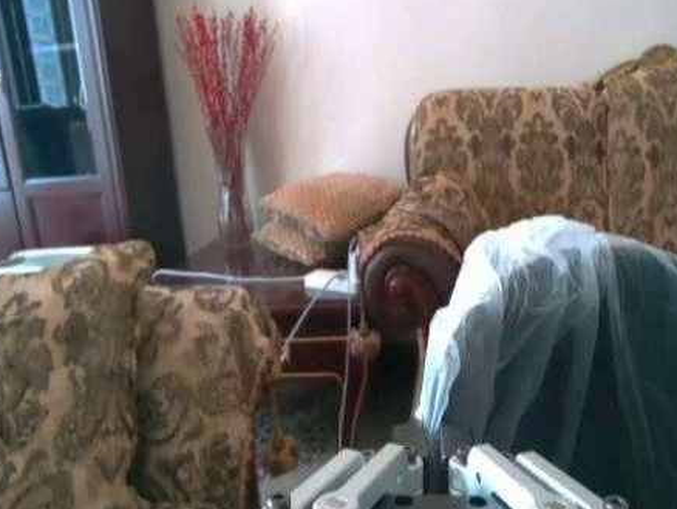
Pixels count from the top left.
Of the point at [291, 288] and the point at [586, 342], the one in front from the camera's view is the point at [586, 342].
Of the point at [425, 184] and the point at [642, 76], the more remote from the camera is the point at [642, 76].
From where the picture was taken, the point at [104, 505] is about 90 centimeters away.
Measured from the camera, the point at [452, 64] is 222 centimeters away.
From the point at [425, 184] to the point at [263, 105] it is 110 centimeters.
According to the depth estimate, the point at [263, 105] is 242 centimeters from the camera.
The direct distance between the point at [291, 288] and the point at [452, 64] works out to 110 centimeters.
